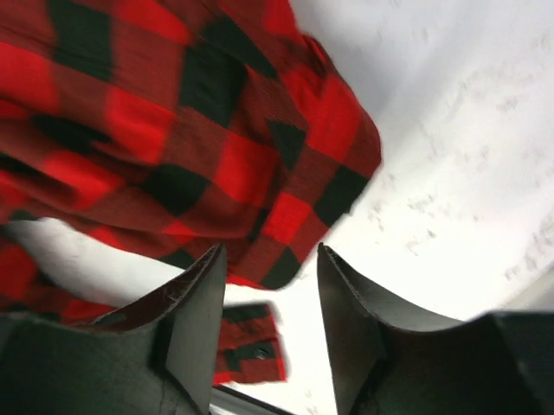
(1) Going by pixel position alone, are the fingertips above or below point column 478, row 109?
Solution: Below
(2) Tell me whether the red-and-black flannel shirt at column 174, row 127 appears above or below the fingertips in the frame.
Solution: Above
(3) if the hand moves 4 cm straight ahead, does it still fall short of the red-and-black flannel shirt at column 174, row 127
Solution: Yes
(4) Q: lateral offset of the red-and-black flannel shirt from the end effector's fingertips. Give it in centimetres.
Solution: left 5.9
